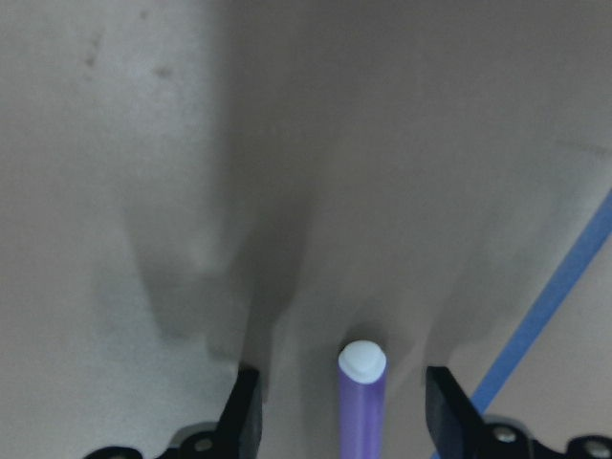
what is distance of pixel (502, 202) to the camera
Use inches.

5.0 in

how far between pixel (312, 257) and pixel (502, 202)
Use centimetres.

5.7 cm

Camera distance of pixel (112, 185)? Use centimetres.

10.9 cm

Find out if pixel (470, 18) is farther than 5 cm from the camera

Yes

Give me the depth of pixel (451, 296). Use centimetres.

14.3 cm

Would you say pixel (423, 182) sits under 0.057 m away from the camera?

No

